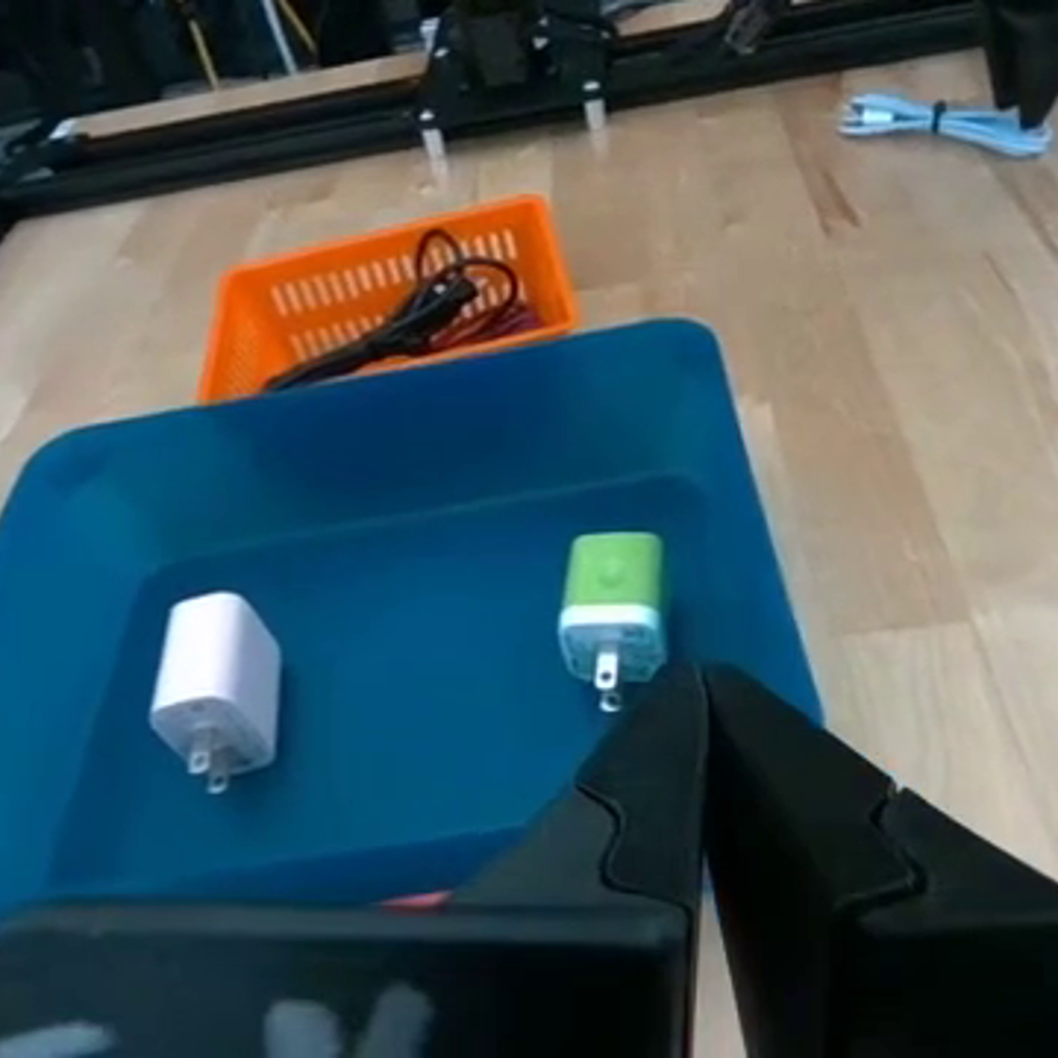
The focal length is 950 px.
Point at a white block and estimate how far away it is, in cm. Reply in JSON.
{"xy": [213, 674], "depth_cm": 29.1}
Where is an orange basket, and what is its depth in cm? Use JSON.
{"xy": [265, 295], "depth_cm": 45.0}
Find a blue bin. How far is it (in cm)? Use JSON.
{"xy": [368, 442], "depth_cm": 36.2}
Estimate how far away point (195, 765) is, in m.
0.294
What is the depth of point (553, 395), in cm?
35.2
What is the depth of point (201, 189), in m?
0.653
